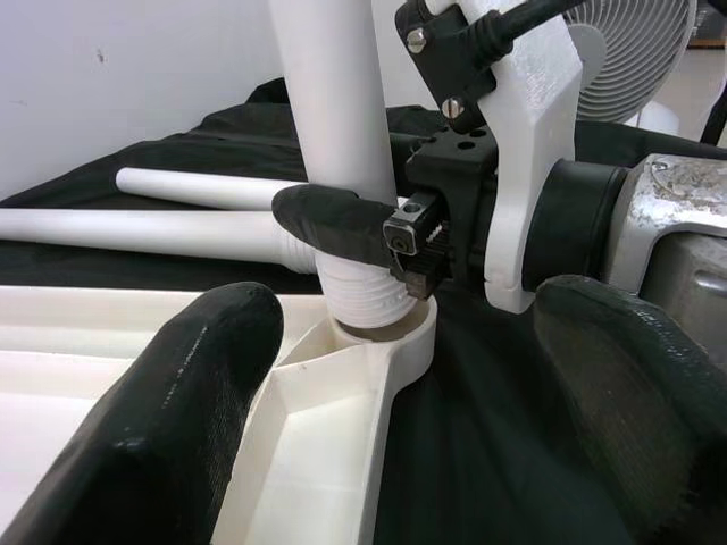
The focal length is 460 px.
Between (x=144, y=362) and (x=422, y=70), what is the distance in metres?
0.110

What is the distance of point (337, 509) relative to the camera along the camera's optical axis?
0.575 feet

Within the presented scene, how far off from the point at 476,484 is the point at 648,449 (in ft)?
0.472

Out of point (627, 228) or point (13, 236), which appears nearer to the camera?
point (627, 228)

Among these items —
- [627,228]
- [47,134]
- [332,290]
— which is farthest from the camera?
[47,134]

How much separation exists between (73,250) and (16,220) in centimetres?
5.1

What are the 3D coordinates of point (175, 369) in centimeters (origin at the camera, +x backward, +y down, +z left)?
(-6.3, 1.4, 2.6)

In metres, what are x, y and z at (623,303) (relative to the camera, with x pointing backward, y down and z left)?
(-0.077, 0.006, -0.043)

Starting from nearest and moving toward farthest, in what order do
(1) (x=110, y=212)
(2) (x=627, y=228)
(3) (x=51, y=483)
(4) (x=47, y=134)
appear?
(3) (x=51, y=483)
(2) (x=627, y=228)
(1) (x=110, y=212)
(4) (x=47, y=134)

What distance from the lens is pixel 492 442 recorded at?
20.8 centimetres

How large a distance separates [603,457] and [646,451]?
0.012m

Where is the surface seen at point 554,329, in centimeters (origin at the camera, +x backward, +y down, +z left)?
(-9.2, 1.3, -3.7)

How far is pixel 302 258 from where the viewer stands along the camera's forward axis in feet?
0.899

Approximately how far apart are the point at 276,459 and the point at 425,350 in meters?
0.084

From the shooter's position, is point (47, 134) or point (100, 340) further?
point (47, 134)

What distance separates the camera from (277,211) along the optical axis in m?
0.190

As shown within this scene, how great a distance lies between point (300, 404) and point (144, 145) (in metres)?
0.445

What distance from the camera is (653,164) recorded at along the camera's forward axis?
4.96 inches

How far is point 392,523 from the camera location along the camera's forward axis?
0.182 meters

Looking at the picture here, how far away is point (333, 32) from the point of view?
5.73 inches

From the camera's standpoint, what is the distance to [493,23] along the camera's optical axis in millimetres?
110

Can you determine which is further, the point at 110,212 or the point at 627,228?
the point at 110,212

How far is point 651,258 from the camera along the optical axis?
124mm
